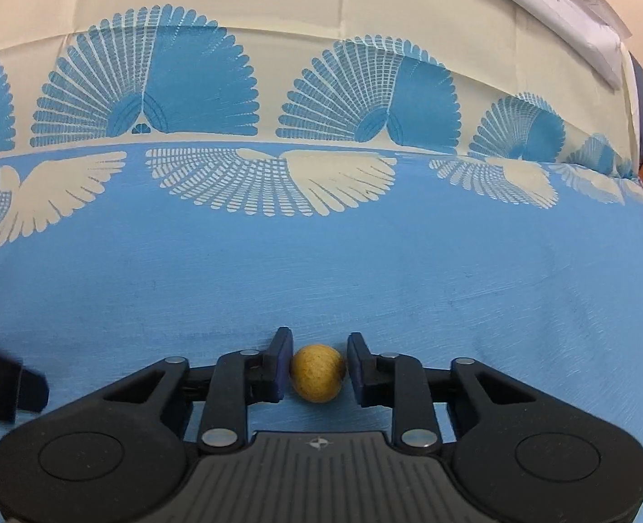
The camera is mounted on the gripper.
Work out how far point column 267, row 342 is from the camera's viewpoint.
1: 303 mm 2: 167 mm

2

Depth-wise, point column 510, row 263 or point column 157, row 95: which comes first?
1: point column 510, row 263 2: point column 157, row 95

1

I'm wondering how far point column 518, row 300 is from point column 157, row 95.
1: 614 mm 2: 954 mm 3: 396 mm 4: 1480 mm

3

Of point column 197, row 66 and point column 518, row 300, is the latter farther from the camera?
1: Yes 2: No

2

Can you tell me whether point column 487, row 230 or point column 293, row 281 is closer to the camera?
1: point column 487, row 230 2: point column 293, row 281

2

